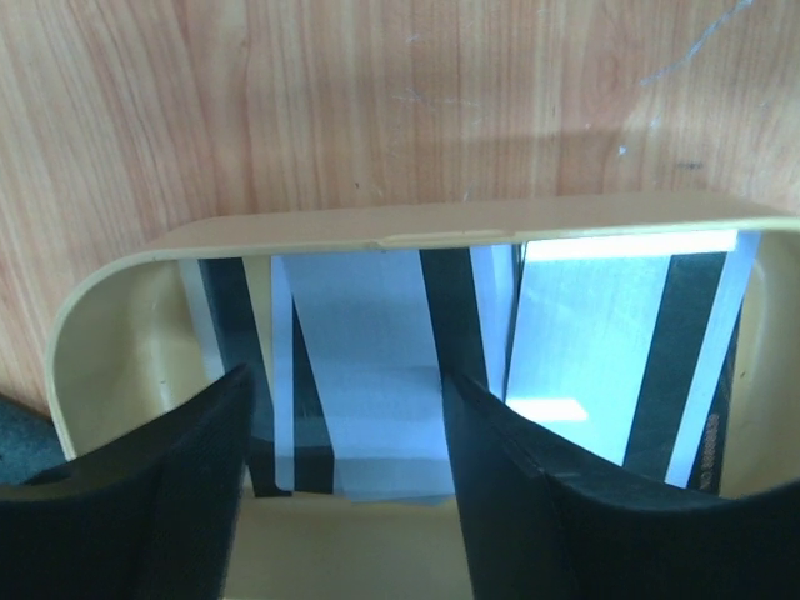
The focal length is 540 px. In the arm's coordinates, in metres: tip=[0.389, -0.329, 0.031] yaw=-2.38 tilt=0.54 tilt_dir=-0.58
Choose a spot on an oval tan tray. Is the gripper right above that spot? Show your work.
Oval tan tray: pixel (320, 546)
Going straight down, the gripper lands at: (350, 365)
Offset right in the picture ~ -0.006 m
Offset up in the picture ~ -0.056 m
Picture right, in the arm's axes = (cos(yaw), sin(yaw)) = (cos(-2.38), sin(-2.38)) = (-0.724, -0.690)
Picture up, in the arm's axes = (-sin(yaw), cos(yaw)) = (0.690, -0.724)
Move = offset right * picture right + offset up * picture up = -0.006 * (-0.724, -0.690) + (-0.056) * (0.690, -0.724) = (-0.034, 0.045) m
Goal = tip + move = (0.389, -0.329) + (-0.034, 0.045) = (0.355, -0.284) m
Length of the move = sqrt((-0.034)**2 + 0.045**2) = 0.056 m
Lined up (within 0.02 m)? 0.056 >= 0.02, so no
